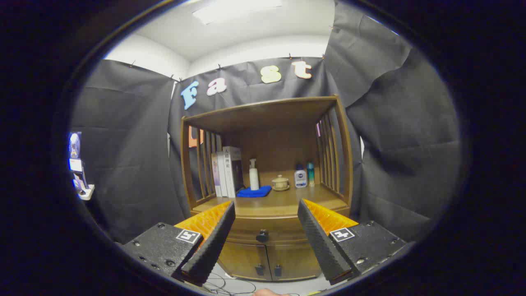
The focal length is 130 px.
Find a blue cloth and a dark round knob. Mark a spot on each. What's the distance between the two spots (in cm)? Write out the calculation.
Blue cloth: pixel (245, 193), depth ≈ 57.1 cm
Dark round knob: pixel (261, 237), depth ≈ 29.3 cm
Offset in the image plane ≈ 10.0 cm
Depth offset = 57.1 − 29.3 = 27.8 cm
Distance = √(offset in the image plane² + depth offset²) = √(10.0² + 27.8²) = 29.5 cm
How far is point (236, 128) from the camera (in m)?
0.65
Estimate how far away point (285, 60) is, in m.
1.22
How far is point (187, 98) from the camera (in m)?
1.26
